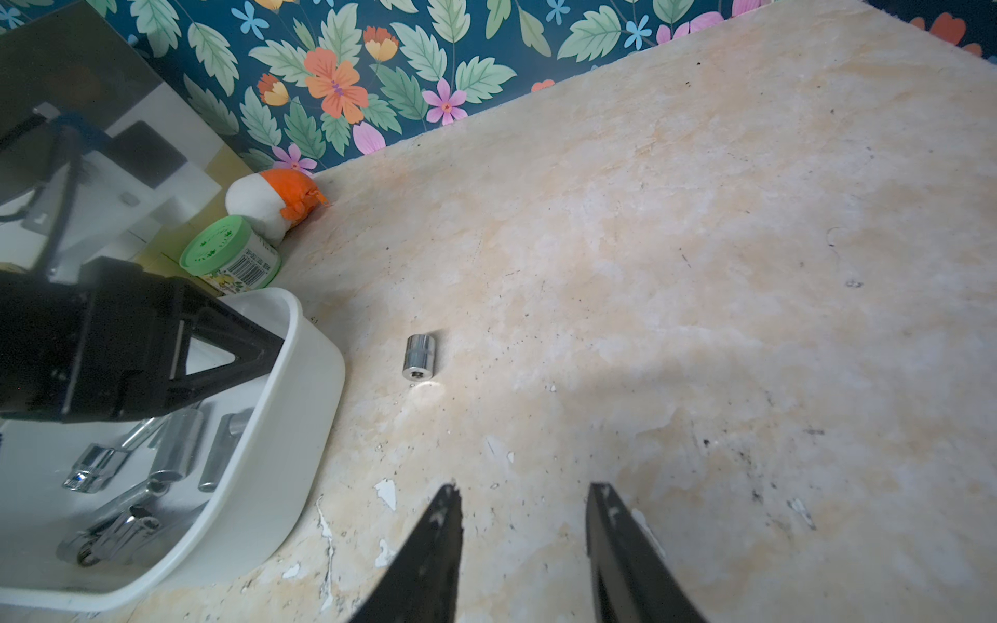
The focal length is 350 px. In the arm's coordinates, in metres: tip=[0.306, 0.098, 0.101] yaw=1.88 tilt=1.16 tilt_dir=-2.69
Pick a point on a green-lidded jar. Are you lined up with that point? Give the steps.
Green-lidded jar: pixel (226, 253)
Spot straight below the gripper: (576, 545)
Offset right in the picture: about -0.300 m
Offset up in the picture: about 0.220 m
Picture right, in the arm's axes = (cos(yaw), sin(yaw)) = (cos(1.88), sin(1.88)) = (-0.304, 0.953)
Picture up, in the arm's axes = (-sin(yaw), cos(yaw)) = (-0.953, -0.304)
Move = offset right * picture right + offset up * picture up = -0.300 * (-0.304, 0.953) + 0.220 * (-0.953, -0.304) = (-0.118, -0.353) m
Target = tip + move = (0.306, 0.098) + (-0.118, -0.353) = (0.188, -0.255) m
Length of the move = sqrt((-0.118)^2 + (-0.353)^2) = 0.372 m
Lined up (within 0.02 m)? 0.372 >= 0.02, so no
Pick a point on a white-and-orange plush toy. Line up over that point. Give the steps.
White-and-orange plush toy: pixel (275, 199)
Spot straight below the gripper: (576, 545)
Offset right in the picture: about -0.285 m
Offset up in the picture: about 0.297 m
Picture right, in the arm's axes = (cos(yaw), sin(yaw)) = (cos(1.88), sin(1.88)) = (-0.304, 0.953)
Picture up, in the arm's axes = (-sin(yaw), cos(yaw)) = (-0.953, -0.304)
Move = offset right * picture right + offset up * picture up = -0.285 * (-0.304, 0.953) + 0.297 * (-0.953, -0.304) = (-0.196, -0.362) m
Target = tip + move = (0.306, 0.098) + (-0.196, -0.362) = (0.110, -0.264) m
Length of the move = sqrt((-0.196)^2 + (-0.362)^2) = 0.412 m
Lined up already (within 0.02 m)? 0.412 >= 0.02, so no
